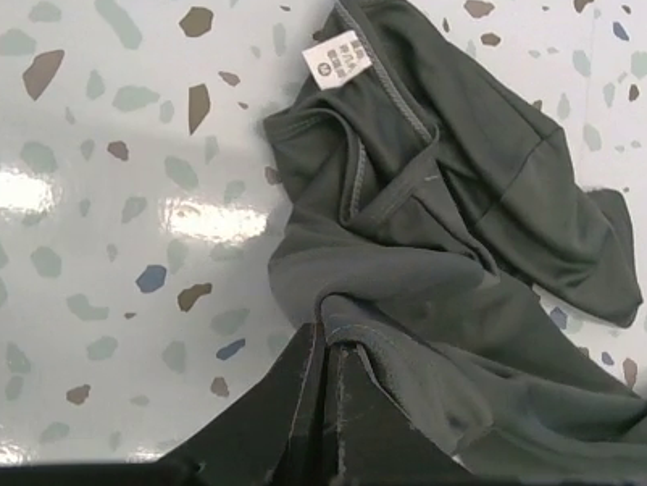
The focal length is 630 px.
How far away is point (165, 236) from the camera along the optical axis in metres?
0.32

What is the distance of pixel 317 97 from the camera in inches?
12.95

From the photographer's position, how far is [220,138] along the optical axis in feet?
1.09

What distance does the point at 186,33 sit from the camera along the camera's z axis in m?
0.33

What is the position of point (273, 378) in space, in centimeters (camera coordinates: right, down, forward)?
(-0.8, 2.3, 10.9)

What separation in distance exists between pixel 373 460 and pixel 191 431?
0.870ft

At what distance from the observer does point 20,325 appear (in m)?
0.30

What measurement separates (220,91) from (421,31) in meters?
0.12

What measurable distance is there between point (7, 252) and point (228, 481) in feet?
0.89

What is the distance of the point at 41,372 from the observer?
0.30 metres

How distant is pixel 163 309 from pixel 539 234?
206 mm

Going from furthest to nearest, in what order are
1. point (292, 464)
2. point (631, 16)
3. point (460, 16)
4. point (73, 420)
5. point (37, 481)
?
point (631, 16)
point (460, 16)
point (73, 420)
point (292, 464)
point (37, 481)

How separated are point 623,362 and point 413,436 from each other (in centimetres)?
37.2

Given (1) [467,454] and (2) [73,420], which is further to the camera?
(1) [467,454]

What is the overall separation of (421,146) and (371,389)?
0.26m

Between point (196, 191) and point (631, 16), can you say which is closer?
point (196, 191)

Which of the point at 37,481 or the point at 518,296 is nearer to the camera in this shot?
the point at 37,481

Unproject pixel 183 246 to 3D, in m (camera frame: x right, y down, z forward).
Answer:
(-0.071, 0.002, 0.323)

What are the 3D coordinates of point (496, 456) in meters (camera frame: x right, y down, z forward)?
(0.095, 0.117, 0.341)

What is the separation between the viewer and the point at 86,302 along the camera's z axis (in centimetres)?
30.9

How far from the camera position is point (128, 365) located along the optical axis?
0.31m

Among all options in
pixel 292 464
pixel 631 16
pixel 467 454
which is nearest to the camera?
pixel 292 464

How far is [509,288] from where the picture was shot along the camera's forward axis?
0.34m
